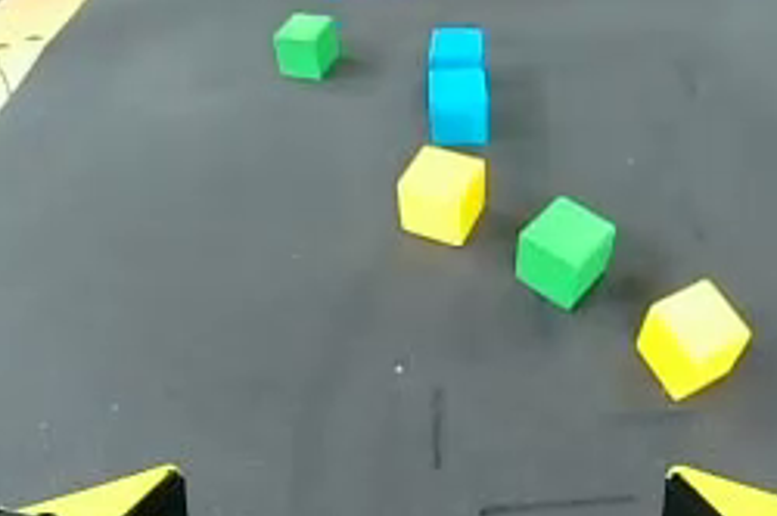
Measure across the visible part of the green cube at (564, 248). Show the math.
True span ~ 4.0 cm
Edge pixels: (537, 290), (589, 212)
Apparent span = sqrt((589 - 537)**2 + (290 - 212)**2) = 94 px
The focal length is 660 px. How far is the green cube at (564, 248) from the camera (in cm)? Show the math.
Distance = focal length * true span / apparent span = 660 * 4.0 / 94 = 28.1 cm
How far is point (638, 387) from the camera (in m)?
0.255
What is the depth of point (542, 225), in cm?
27.4
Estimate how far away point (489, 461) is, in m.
0.236
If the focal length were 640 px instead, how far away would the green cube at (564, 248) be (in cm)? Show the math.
Distance = focal length * true span / apparent span = 640 * 4.0 / 94 = 27.2 cm
